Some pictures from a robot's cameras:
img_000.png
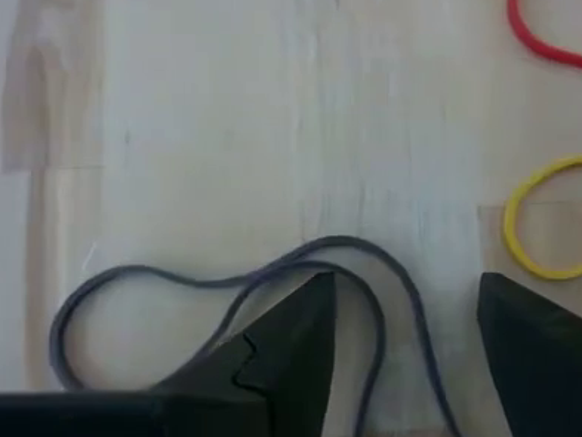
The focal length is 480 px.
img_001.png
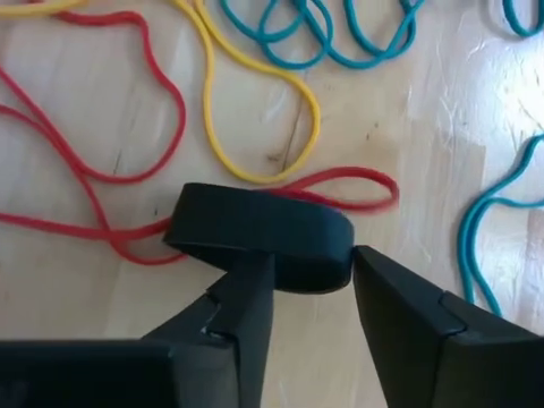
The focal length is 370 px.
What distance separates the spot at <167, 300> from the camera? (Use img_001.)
0.118 metres
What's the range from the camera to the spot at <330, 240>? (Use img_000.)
0.094 metres
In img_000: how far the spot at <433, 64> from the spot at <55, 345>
0.093 metres
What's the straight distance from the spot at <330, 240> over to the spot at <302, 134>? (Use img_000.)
0.022 metres
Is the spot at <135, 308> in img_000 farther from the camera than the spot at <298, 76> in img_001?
no
